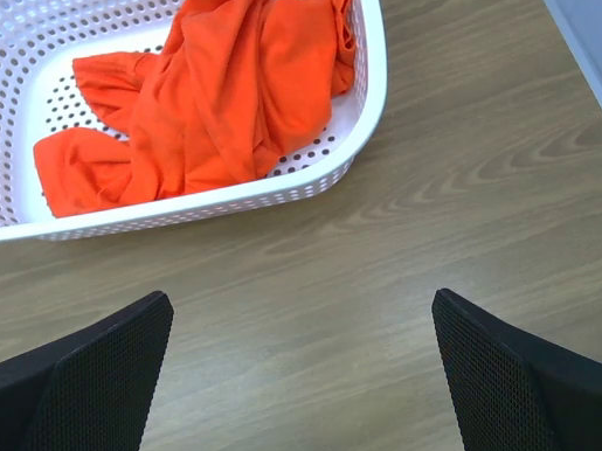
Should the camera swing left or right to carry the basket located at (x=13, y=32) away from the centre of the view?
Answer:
right
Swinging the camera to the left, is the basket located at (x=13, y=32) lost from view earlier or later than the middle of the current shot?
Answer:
later
